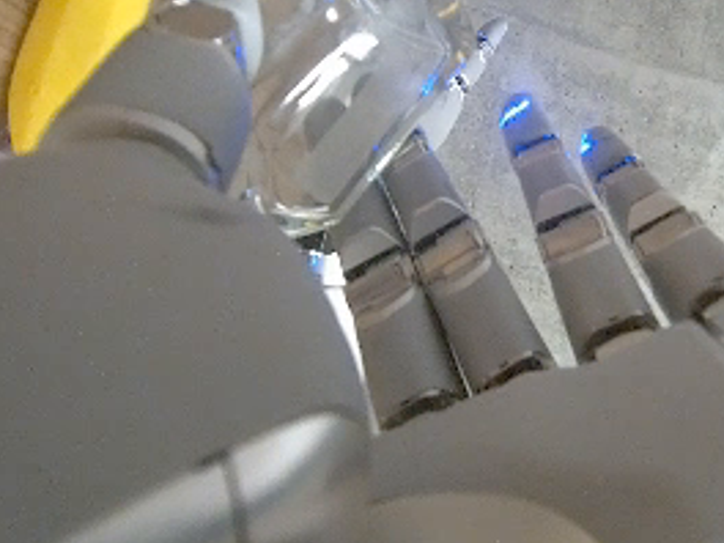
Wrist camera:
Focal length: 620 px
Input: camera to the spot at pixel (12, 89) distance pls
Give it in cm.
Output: 27.0 centimeters.
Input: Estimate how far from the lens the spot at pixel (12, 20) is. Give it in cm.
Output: 26.6 centimeters.
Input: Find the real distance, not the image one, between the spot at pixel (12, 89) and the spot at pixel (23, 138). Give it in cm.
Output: 1.9 centimeters.
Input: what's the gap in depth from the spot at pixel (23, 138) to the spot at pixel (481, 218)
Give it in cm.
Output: 64.9 centimeters.
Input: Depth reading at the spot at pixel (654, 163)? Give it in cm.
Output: 89.3 centimeters.
